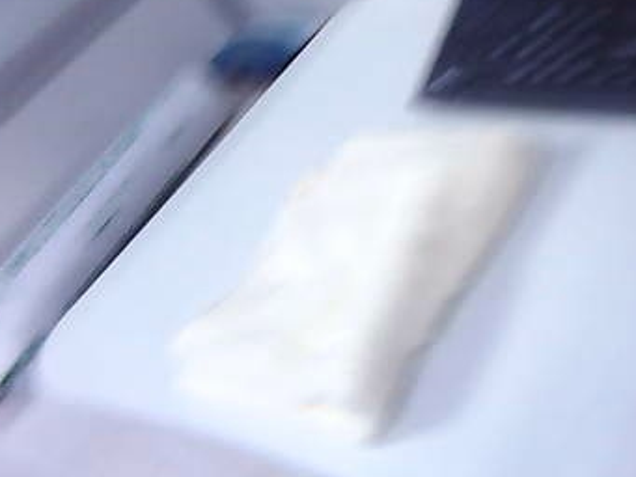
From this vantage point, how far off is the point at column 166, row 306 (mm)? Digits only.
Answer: 625
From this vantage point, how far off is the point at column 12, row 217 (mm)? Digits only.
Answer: 904
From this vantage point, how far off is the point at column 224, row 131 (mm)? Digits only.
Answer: 892
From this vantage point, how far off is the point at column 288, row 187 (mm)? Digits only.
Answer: 656
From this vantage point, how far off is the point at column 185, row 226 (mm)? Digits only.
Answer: 700
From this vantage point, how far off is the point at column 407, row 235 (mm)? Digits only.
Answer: 461
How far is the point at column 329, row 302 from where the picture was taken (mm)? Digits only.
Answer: 469
